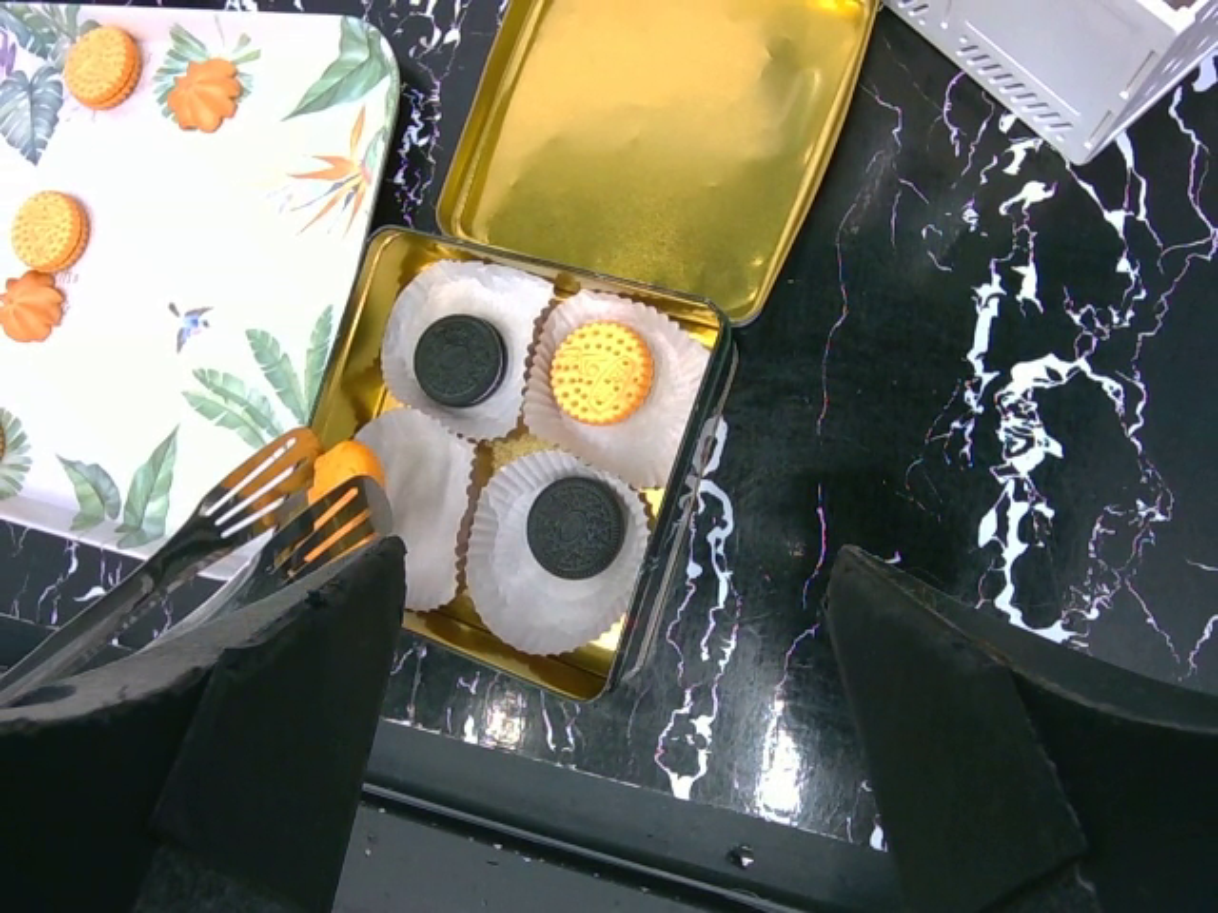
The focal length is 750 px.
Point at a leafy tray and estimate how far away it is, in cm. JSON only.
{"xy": [246, 269], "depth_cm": 41.0}
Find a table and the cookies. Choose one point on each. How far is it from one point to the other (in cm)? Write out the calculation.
Table: pixel (914, 381), depth ≈ 32.2 cm
Cookies: pixel (459, 360), depth ≈ 35.9 cm
Difference across the image ≈ 20.5 cm
Depth difference = 35.9 − 32.2 = 3.7 cm
Distance = √(difference across the image² + depth difference²) = √(20.5² + 3.7²) = 20.8 cm
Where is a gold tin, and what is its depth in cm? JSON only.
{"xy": [708, 409], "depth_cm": 30.4}
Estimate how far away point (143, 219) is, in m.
0.43
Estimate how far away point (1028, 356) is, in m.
0.31
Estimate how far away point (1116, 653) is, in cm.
29.3
